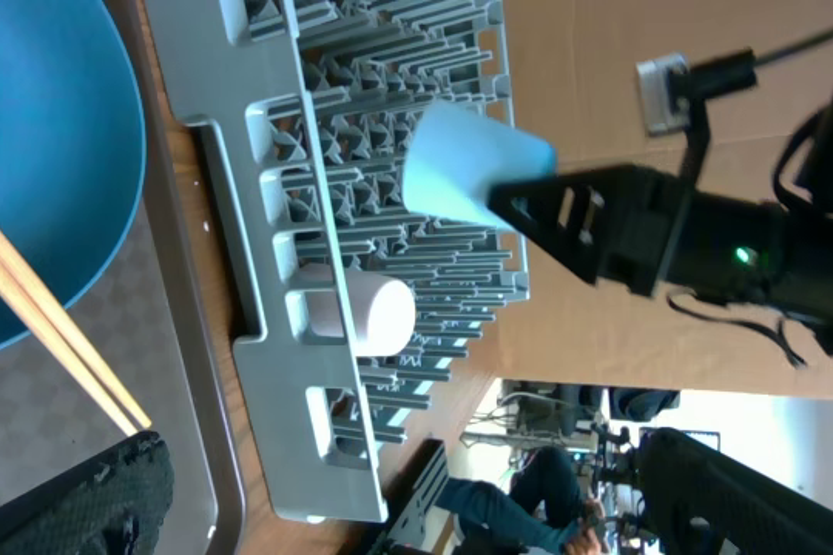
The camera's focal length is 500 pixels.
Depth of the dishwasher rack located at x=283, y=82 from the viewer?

About 28.7 cm

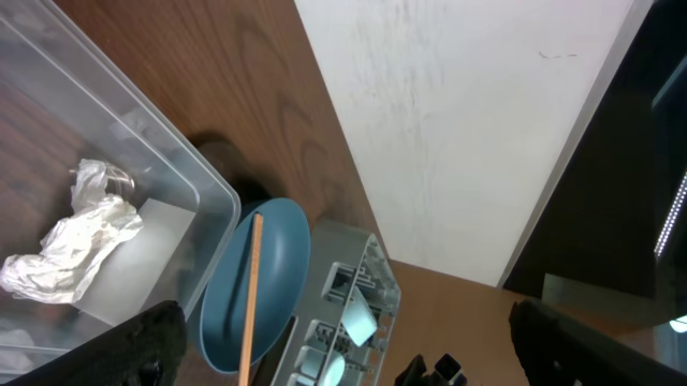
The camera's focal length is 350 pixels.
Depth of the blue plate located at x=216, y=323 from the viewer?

About 40.6 cm

